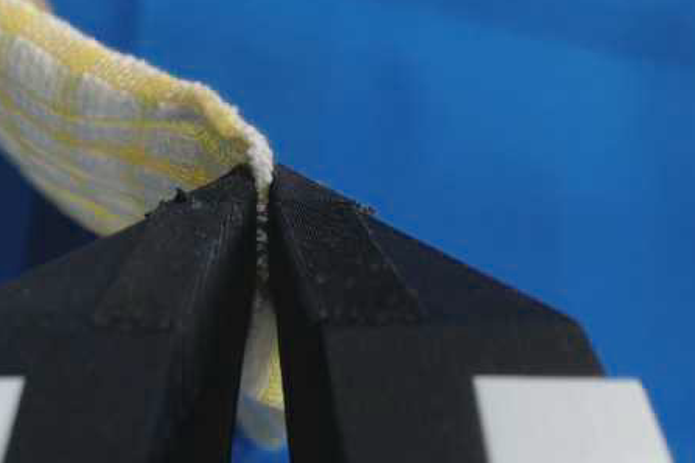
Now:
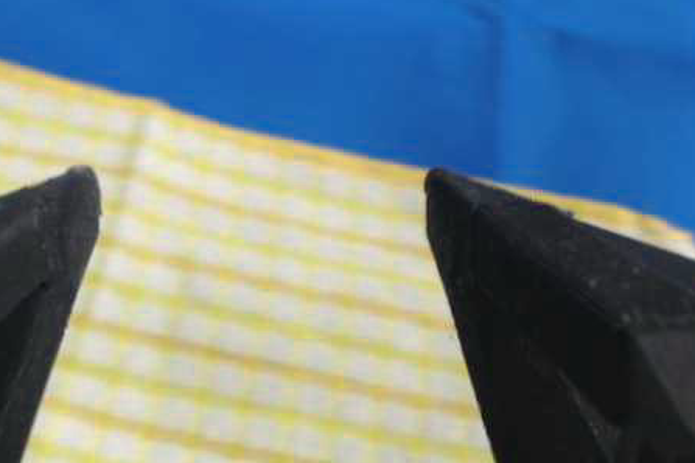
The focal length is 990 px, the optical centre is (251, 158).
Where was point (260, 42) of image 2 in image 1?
out of view
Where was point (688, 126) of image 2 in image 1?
out of view
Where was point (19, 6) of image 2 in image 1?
out of view
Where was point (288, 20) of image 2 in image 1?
out of view
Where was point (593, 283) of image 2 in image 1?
on the gripper
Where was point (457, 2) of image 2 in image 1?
out of view
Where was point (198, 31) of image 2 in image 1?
out of view
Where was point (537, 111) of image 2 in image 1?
out of view
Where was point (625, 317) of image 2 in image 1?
on the gripper
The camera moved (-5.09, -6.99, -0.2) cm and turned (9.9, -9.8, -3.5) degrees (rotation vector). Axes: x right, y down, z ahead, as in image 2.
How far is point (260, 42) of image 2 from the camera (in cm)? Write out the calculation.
In image 1: out of view, so can't triangulate
Depth by eye ≈ 36.7 cm
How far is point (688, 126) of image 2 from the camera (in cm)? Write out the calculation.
In image 1: out of view, so can't triangulate
Depth by eye ≈ 37.5 cm
